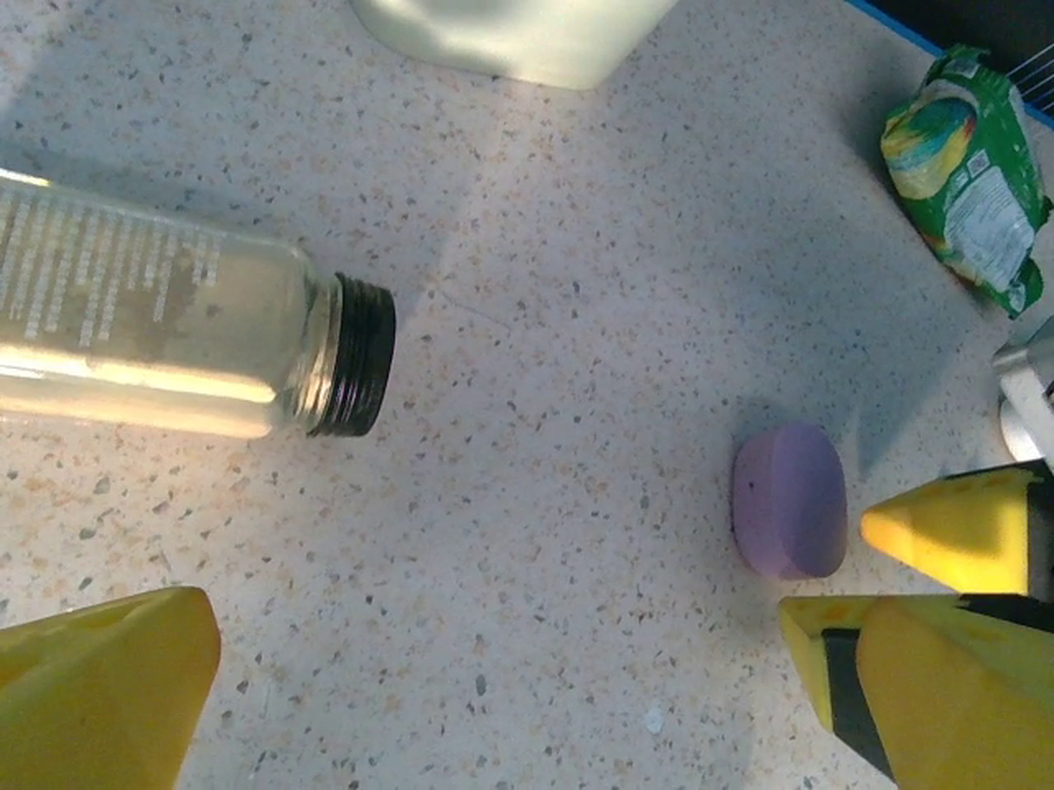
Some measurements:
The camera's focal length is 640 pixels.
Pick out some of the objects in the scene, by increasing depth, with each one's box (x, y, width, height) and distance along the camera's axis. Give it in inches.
clear bottle: [0, 171, 395, 267]; 5.0 in
purple soap bar: [733, 423, 115, 156]; 9.5 in
white plastic container: [351, 0, 326, 89]; 9.6 in
green snack packet: [881, 46, 170, 272]; 14.7 in

